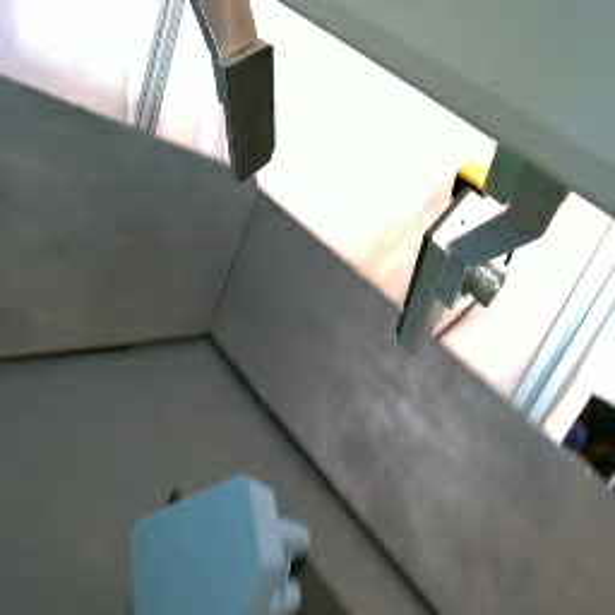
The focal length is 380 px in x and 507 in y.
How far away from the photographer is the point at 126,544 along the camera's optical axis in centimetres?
28.0

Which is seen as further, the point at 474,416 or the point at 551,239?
the point at 551,239

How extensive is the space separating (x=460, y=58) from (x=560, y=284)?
54.3cm

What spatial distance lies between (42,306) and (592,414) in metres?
1.17

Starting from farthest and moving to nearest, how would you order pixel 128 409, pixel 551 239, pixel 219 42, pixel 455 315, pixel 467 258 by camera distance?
pixel 455 315
pixel 551 239
pixel 128 409
pixel 219 42
pixel 467 258

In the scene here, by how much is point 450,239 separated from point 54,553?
0.29 metres

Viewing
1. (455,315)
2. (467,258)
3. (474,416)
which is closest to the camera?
(467,258)

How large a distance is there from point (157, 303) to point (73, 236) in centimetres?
11.1

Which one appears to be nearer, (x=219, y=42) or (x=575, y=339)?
(x=219, y=42)

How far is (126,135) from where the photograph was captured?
45.9 cm

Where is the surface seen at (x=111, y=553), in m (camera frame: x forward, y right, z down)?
(0.270, -0.137, 0.133)

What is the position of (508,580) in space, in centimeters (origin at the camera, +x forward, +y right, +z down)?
(37.5, 20.9, 20.4)

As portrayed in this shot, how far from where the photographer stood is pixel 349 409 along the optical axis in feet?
1.53

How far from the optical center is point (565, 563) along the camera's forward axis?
0.38 metres

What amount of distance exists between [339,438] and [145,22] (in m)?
0.92

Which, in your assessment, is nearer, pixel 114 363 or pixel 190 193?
pixel 114 363

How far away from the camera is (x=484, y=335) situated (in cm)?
55.0

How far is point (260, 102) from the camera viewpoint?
0.479 feet

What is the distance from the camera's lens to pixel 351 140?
687mm

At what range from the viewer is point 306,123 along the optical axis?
2.445ft

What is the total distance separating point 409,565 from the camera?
0.39m

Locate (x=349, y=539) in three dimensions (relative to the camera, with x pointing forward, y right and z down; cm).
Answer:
(39.6, 5.2, 18.2)

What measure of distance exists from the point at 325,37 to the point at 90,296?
56.4 cm
